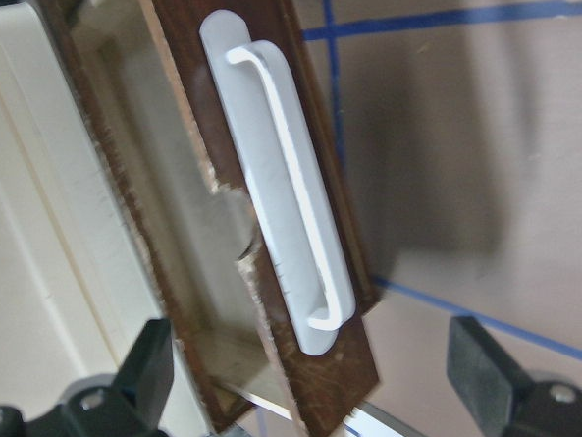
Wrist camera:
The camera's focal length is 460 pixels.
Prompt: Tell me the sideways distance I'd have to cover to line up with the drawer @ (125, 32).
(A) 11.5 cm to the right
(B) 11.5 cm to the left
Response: B

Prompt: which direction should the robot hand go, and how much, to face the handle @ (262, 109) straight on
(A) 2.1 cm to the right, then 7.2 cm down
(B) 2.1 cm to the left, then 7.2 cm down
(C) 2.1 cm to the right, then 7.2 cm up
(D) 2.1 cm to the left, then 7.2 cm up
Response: D

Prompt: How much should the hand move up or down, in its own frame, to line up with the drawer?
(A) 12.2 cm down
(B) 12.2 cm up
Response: B

